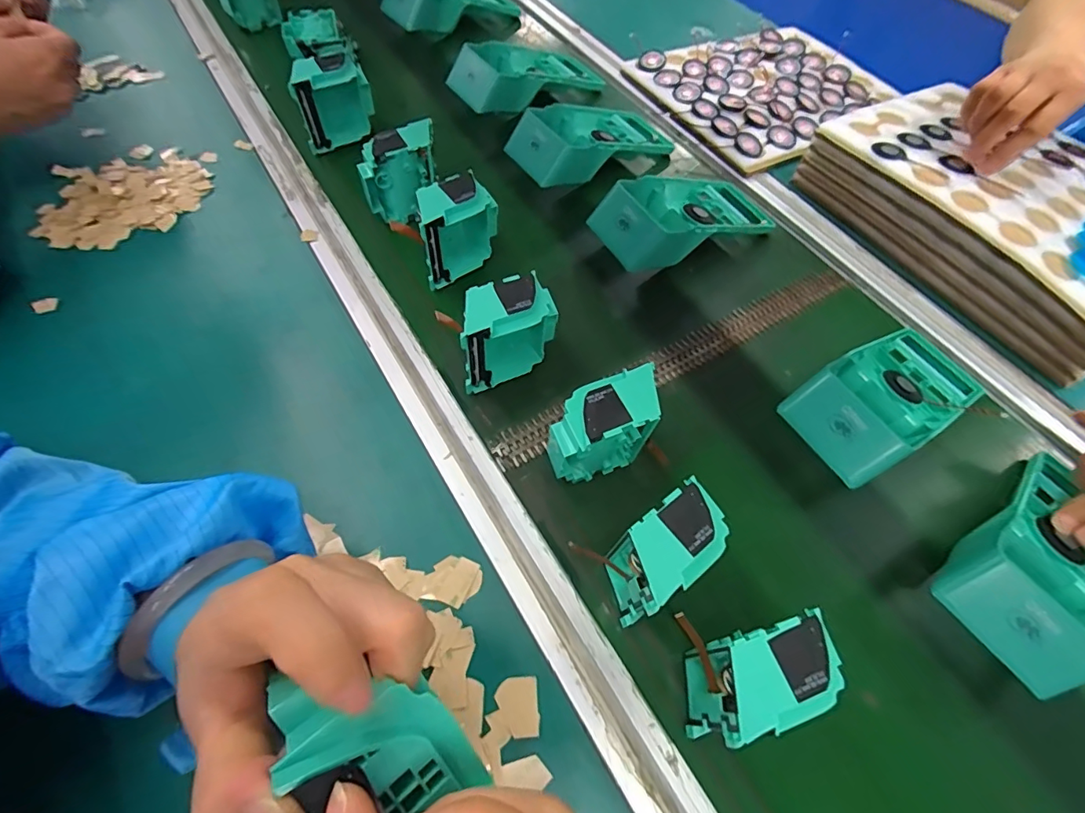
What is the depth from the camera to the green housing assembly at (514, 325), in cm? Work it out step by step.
Edges: (534, 271), (468, 393)
True size parallel to the image plane ≈ 10.6 cm
Size in the image = √((534 − 468)² + (393 − 271)²) = 139 px
Focal length ≈ 490 px
Distance = focal length × true size / size in the image = 490 × 10.6 / 139 = 37.4 cm
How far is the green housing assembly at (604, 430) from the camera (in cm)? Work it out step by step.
Edges: (546, 448), (660, 405)
True size parallel to the image plane ≈ 8.3 cm
Size in the image = √((660 − 546)² + (448 − 405)²) = 122 px
Distance = focal length × true size / size in the image = 490 × 8.3 / 122 = 33.3 cm
